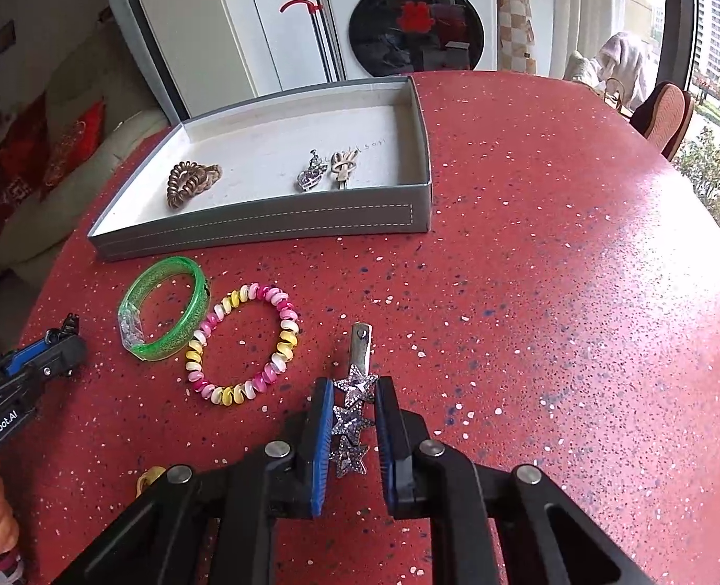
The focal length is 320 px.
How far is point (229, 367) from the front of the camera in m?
0.16

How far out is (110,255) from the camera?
227mm

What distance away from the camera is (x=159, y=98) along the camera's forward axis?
0.81 meters

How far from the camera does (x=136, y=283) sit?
188 mm

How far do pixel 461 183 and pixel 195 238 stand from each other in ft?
0.64

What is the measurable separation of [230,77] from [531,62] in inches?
44.49

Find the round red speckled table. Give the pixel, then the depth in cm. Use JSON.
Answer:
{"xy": [569, 290], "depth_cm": 15.3}

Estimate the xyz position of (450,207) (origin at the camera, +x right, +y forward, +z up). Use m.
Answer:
(0.060, 0.201, 0.056)

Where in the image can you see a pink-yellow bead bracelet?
[245, 345]

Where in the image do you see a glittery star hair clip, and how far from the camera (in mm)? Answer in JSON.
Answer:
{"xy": [355, 415], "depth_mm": 114}

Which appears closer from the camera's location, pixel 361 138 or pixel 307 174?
pixel 307 174

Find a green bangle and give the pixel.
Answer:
(167,308)

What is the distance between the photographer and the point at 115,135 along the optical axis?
2.352 ft

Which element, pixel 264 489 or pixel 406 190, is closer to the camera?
pixel 264 489

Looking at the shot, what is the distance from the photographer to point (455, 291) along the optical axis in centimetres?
16.4

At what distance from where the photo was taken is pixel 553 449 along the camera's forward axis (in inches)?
4.33

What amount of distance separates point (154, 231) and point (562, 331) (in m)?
0.27

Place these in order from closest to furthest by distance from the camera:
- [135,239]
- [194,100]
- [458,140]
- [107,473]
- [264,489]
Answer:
[264,489] → [107,473] → [135,239] → [458,140] → [194,100]

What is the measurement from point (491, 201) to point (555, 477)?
0.17 m

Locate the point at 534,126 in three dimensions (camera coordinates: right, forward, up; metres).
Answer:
(0.178, 0.260, 0.170)

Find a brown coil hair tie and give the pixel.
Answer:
(190,180)

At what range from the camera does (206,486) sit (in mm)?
60

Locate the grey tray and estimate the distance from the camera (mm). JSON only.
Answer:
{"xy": [266, 225], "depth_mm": 193}
